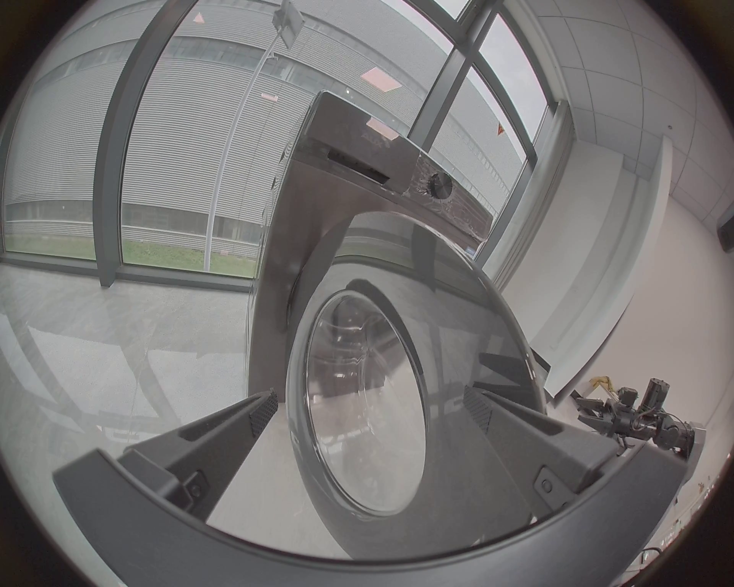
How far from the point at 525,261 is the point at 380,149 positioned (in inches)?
105.79

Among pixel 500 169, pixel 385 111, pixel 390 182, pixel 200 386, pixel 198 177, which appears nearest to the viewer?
pixel 390 182

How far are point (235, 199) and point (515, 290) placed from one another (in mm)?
2941

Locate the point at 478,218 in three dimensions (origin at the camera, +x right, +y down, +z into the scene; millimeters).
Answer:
(316, -210, 498)

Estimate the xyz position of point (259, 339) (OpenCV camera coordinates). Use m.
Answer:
(-0.246, 0.109, 0.419)

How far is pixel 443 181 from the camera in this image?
37.4 centimetres

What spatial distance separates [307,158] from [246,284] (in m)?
0.973

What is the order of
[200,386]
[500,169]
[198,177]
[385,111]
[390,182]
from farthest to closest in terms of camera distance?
[500,169], [385,111], [198,177], [200,386], [390,182]

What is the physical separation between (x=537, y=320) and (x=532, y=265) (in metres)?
0.676

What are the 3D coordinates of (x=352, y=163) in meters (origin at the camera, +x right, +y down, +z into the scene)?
(-0.023, -0.215, 0.295)

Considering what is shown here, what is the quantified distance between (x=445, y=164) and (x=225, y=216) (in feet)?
4.506

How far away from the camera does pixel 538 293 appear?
1.961m

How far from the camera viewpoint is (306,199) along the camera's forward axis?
302mm

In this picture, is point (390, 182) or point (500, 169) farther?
point (500, 169)

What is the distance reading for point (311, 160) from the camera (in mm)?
268

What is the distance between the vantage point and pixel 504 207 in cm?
177.8

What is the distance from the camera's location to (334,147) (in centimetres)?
26.0

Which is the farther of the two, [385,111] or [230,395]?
[385,111]

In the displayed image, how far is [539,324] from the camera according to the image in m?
1.937

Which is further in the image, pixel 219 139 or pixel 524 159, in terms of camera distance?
pixel 524 159

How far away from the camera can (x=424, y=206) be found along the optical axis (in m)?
0.401

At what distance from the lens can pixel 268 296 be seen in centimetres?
37.0

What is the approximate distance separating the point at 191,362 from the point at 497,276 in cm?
247.9
